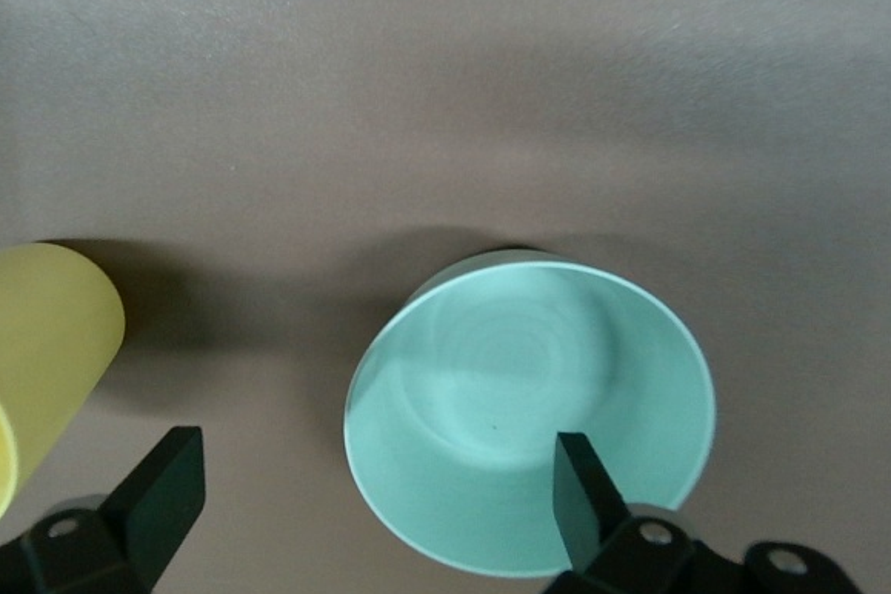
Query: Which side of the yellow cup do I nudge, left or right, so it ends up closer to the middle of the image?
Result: Left
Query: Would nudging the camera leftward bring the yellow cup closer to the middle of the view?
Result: Yes
